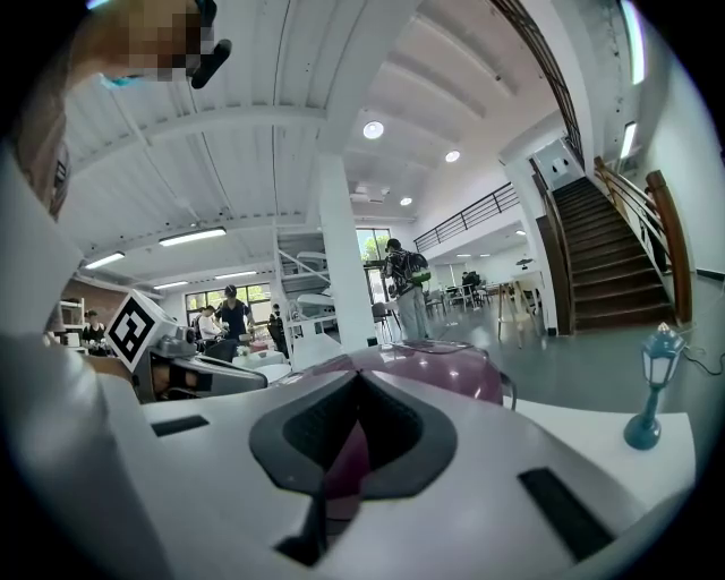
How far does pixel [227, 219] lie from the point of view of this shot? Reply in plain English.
The depth of pixel [227, 219] is 2.44 meters.

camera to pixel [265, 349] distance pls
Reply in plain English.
The depth of pixel [265, 349] is 3.54 meters.

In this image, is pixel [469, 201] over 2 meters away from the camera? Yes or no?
Yes

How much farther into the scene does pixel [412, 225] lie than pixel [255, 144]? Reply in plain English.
In this image, pixel [412, 225] is behind pixel [255, 144] by roughly 7.15 meters.

